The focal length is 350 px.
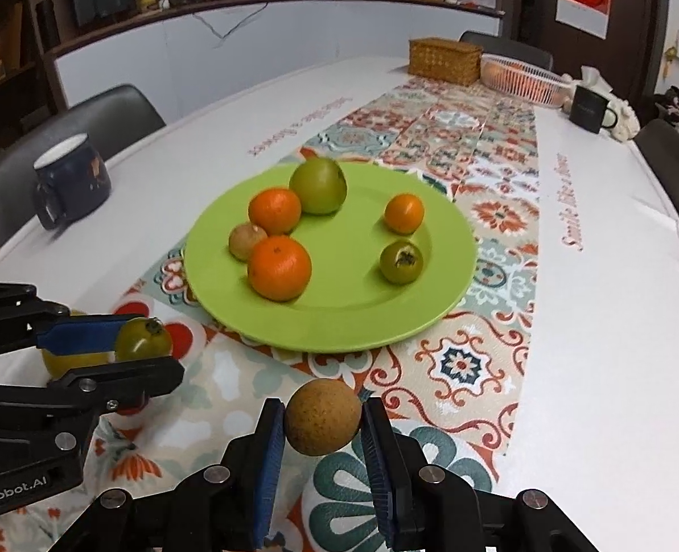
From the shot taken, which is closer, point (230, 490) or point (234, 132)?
point (230, 490)

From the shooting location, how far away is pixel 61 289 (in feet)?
0.82

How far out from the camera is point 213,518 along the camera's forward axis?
0.06 metres

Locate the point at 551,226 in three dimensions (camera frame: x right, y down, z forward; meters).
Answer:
(0.215, -0.055, 0.308)

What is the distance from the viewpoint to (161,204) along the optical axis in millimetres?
336

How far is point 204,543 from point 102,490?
5.96 inches

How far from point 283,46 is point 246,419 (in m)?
1.65

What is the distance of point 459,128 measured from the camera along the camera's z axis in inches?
19.10

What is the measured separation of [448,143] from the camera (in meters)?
0.44

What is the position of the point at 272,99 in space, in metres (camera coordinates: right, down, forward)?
(-0.120, -0.333, 0.592)

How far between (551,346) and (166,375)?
0.23 metres

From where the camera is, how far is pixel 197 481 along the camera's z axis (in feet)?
0.22

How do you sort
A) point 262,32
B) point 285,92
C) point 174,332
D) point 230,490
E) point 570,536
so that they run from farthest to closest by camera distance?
point 262,32 > point 285,92 > point 174,332 > point 230,490 > point 570,536

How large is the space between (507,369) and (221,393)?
0.573ft

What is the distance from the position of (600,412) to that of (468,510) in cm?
18.4

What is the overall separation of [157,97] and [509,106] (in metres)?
1.02

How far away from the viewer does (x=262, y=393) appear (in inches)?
7.34

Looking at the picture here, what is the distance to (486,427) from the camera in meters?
0.17

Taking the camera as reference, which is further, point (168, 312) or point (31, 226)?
point (31, 226)

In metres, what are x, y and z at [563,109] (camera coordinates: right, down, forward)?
(0.576, -0.446, 0.699)

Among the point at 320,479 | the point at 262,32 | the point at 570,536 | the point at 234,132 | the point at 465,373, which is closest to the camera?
the point at 570,536

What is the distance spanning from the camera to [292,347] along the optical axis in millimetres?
186

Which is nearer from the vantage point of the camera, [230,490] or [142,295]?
[230,490]
